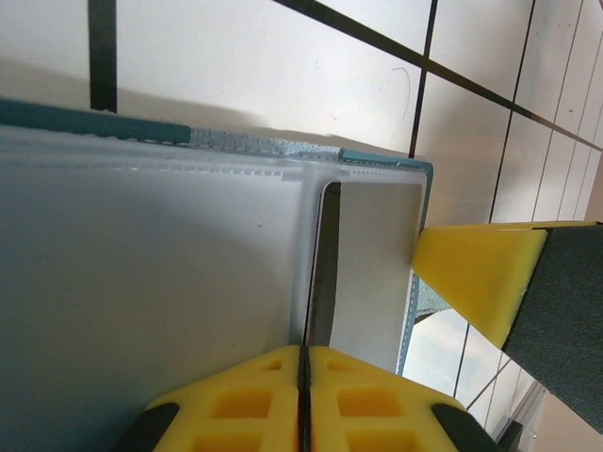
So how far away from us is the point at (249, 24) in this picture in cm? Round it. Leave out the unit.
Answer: 7
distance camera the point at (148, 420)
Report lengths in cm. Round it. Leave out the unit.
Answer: 6
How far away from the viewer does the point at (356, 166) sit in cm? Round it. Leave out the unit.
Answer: 9
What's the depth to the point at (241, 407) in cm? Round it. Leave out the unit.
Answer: 7
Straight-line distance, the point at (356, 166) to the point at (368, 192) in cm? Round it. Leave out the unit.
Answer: 1
